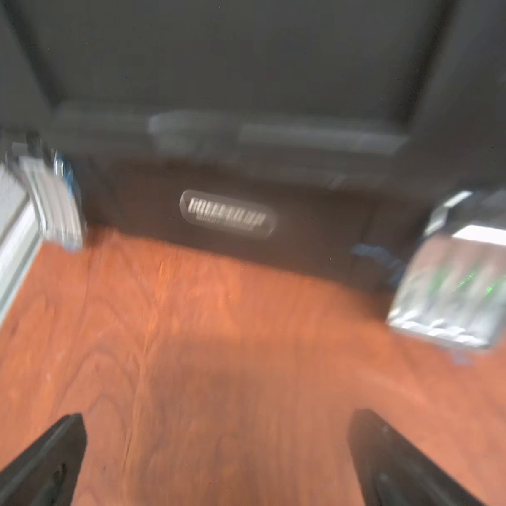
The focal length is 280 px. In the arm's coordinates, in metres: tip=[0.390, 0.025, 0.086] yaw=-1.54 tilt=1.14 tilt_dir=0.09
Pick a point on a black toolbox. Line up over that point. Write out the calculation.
Black toolbox: at (237, 87)
Where the gripper would land: (241, 444)
Gap right in the image ≈ 0.015 m
Gap up in the image ≈ 0.095 m
Image right, in the arm's axes = (cos(yaw), sin(yaw)) = (cos(-1.54), sin(-1.54)) = (0.031, -1.000)
Image up, in the arm's axes = (-sin(yaw), cos(yaw)) = (1.000, 0.031)
Move = gap right × image right + gap up × image up = 0.015 × (0.031, -1.000) + 0.095 × (1.000, 0.031) = (0.095, -0.012) m
Goal = tip + move = (0.390, 0.025) + (0.095, -0.012) = (0.485, 0.013) m
Distance to move = √(0.095² + (-0.012)²) = 0.096 m
Lined up before the move (within 0.02 m)? 0.096 ≥ 0.02, so no
